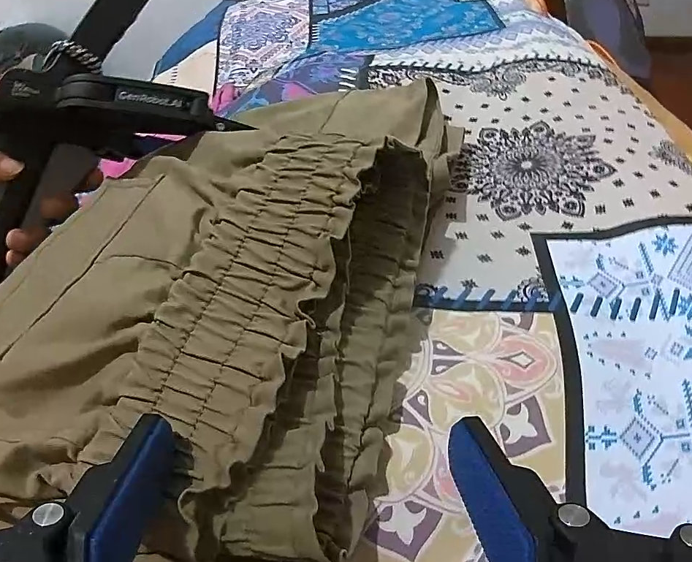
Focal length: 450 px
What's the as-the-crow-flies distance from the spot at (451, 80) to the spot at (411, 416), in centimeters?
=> 30 cm
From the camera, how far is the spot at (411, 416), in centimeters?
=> 14 cm
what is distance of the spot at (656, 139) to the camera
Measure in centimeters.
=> 24 cm
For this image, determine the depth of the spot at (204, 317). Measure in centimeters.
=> 14 cm
